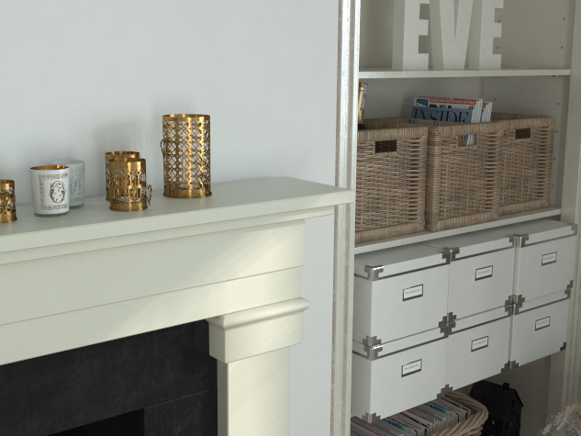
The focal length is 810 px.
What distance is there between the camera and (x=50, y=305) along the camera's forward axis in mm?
1221

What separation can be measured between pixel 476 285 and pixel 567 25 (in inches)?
32.7

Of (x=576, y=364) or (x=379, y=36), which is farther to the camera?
(x=576, y=364)

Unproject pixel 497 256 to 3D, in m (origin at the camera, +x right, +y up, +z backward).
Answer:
(0.55, -0.10, -2.15)

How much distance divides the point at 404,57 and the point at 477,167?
0.38 m

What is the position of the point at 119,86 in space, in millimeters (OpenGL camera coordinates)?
(-300, 230, -1421)

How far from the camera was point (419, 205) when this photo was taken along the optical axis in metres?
2.07

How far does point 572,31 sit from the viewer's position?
234 cm

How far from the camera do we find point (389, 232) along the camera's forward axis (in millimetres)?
2014

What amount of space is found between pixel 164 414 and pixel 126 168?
469 mm

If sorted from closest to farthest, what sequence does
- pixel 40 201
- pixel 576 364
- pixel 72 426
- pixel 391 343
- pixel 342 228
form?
1. pixel 40 201
2. pixel 72 426
3. pixel 342 228
4. pixel 391 343
5. pixel 576 364

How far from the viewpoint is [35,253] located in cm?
116

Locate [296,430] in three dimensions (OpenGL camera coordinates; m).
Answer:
(0.01, -0.47, -1.82)

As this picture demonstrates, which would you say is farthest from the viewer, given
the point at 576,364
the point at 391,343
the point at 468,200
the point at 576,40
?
the point at 576,364

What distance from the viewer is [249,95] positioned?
5.24 feet

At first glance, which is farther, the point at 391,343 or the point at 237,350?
the point at 391,343

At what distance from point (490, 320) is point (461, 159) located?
1.43 ft

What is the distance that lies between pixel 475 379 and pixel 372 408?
0.39 metres

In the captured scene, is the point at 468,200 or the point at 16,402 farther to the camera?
the point at 468,200

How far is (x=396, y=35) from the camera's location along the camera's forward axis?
2045 millimetres

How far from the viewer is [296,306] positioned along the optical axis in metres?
1.53

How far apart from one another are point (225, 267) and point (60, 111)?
0.38 meters

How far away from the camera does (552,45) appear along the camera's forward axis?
2398mm
